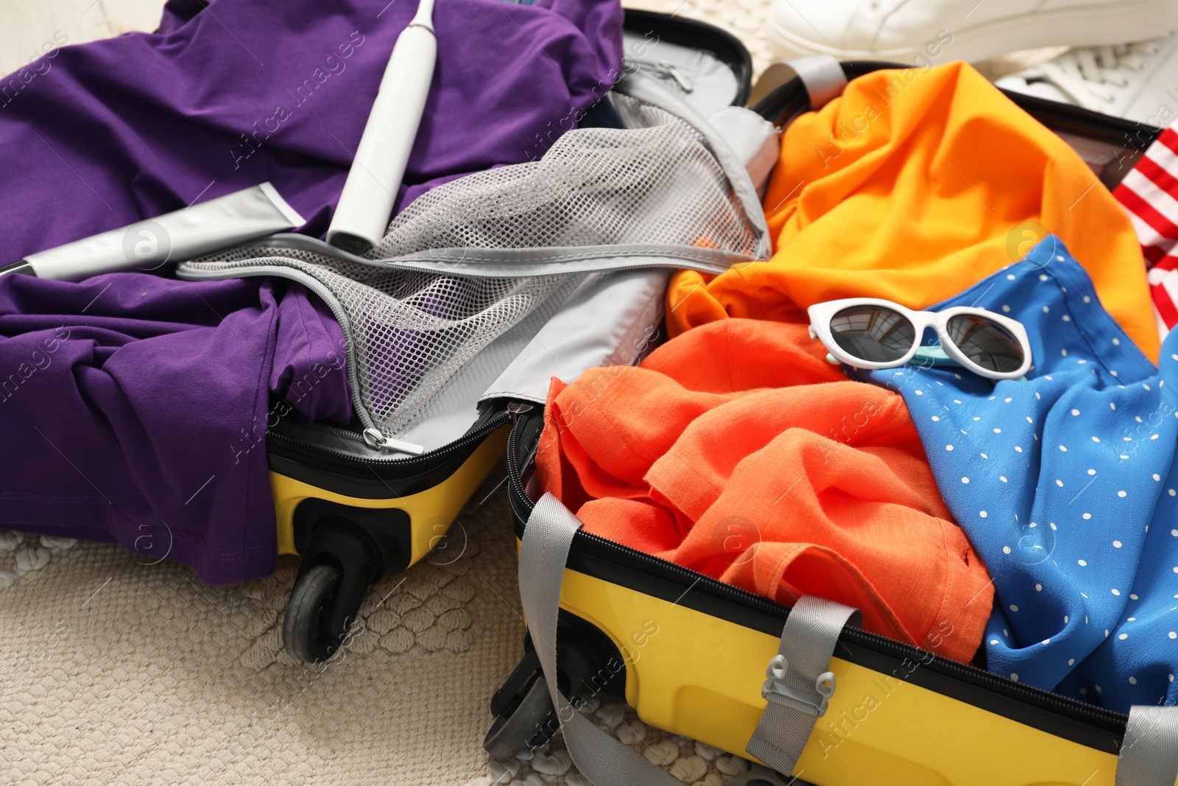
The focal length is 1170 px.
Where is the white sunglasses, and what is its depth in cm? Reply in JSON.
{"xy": [906, 332], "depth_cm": 79.8}
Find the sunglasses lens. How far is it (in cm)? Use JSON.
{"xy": [873, 332], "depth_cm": 79.9}
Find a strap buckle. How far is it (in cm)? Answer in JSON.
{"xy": [794, 693], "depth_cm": 67.0}
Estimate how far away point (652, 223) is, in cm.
86.3
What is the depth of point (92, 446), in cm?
74.1
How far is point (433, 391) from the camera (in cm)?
79.2
